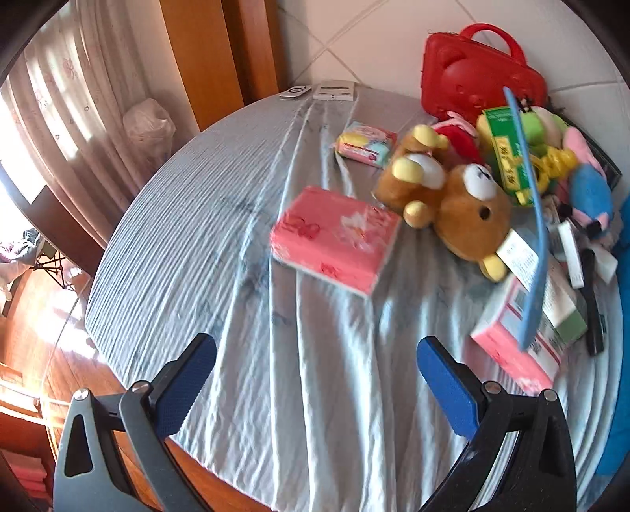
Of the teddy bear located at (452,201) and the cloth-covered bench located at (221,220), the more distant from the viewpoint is the cloth-covered bench.
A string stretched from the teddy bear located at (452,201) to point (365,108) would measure 14.1 inches.
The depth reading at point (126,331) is 8.6 inches.
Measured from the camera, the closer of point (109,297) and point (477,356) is point (477,356).
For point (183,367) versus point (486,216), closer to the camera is point (183,367).
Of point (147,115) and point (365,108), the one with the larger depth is point (147,115).
